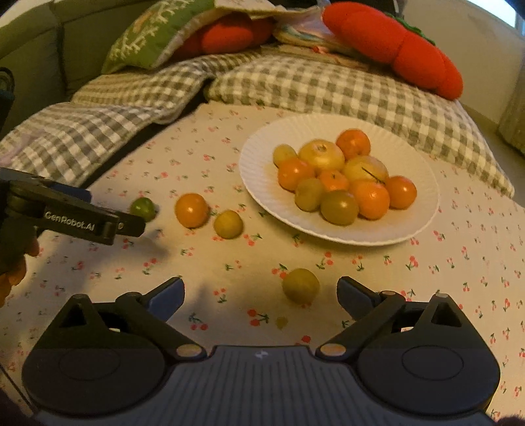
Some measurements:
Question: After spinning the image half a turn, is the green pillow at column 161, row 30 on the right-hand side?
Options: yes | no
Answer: yes

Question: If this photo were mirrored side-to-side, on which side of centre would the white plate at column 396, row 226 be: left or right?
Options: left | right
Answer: left

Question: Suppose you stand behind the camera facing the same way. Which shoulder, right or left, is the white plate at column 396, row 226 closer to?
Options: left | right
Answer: right

